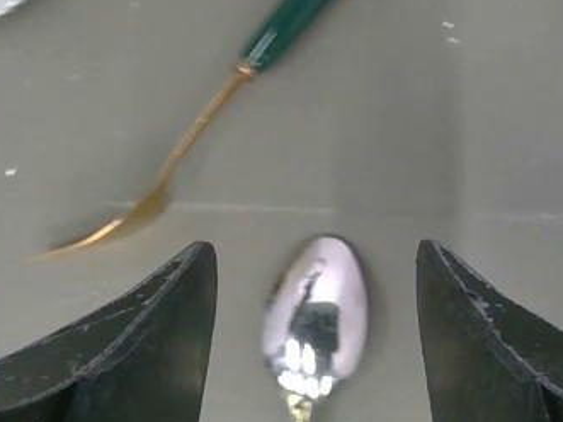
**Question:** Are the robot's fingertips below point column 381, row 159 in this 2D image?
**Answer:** Yes.

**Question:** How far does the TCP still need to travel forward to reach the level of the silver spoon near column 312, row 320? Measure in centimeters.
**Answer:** To be level with the silver spoon near column 312, row 320, the gripper must still advance 2.3 cm.

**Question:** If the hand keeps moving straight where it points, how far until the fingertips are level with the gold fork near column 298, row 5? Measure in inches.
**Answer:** The approach-axis offset between the TCP and the gold fork near column 298, row 5 is 3.7 in.

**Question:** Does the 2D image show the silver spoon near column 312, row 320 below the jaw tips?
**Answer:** Yes.

